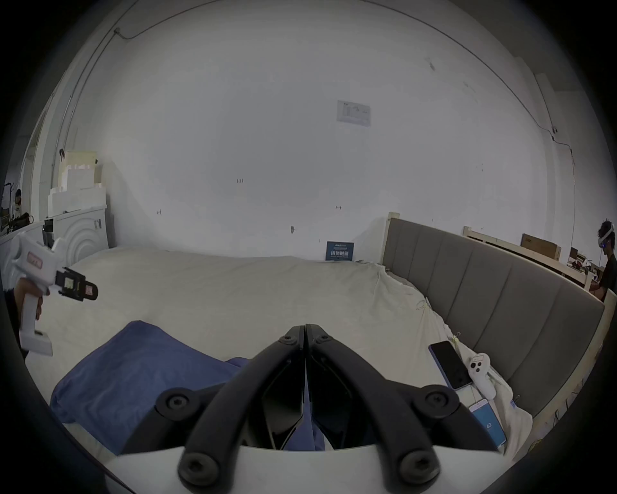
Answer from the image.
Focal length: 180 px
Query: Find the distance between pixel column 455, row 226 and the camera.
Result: 118.0 cm.
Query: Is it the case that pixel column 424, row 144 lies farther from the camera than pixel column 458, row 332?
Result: Yes.
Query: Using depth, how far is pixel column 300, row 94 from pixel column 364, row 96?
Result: 42.4 cm.
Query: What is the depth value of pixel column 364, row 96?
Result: 90.5 cm.
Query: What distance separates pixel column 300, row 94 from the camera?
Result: 88.6 cm.
